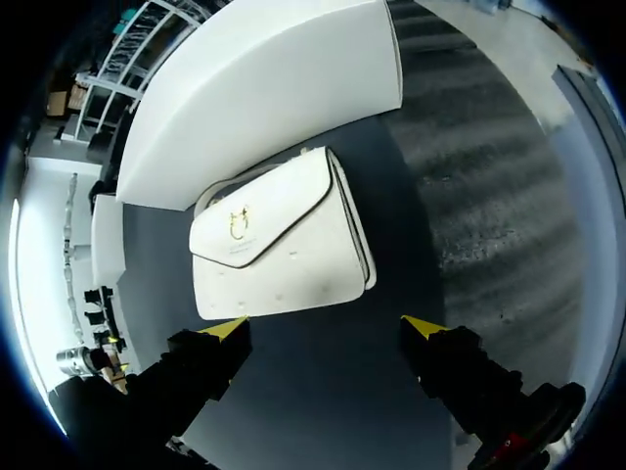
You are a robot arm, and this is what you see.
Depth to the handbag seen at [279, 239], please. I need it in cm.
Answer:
Maybe 16.6 cm.
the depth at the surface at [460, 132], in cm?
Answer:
16.2 cm, roughly.
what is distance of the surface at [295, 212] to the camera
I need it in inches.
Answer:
Roughly 6.2 in from the viewpoint.
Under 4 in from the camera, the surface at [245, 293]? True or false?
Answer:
False.
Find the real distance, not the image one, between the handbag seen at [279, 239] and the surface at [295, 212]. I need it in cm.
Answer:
I'd say 2.6 cm.
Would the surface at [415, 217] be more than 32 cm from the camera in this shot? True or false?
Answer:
False.
